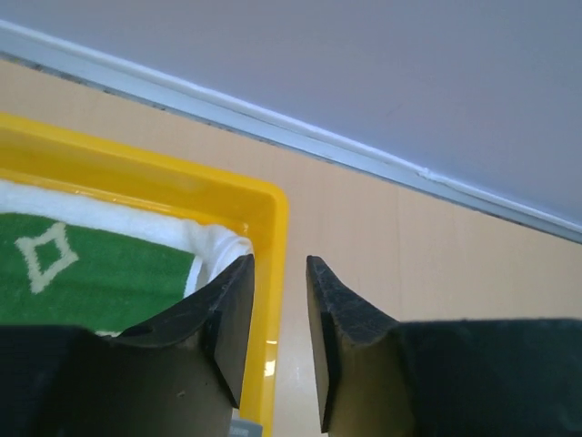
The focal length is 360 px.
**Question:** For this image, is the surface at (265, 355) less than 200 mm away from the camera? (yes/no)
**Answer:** no

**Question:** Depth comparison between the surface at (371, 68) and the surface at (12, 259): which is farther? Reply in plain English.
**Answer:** Of the surface at (371, 68) and the surface at (12, 259), the one with the larger depth is the surface at (371, 68).

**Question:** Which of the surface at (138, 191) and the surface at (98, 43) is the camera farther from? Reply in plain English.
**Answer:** Of the pair the surface at (138, 191) and the surface at (98, 43), the one farther out is the surface at (98, 43).

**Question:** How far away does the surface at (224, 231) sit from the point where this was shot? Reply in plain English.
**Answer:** The camera is separated from the surface at (224, 231) by 283 mm.

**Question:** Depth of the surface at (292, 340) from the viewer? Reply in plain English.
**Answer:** Measured from the camera, the surface at (292, 340) is 317 mm away.

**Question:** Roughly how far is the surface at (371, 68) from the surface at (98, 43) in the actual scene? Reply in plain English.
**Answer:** The 3D distance between the surface at (371, 68) and the surface at (98, 43) comes to 253 mm.

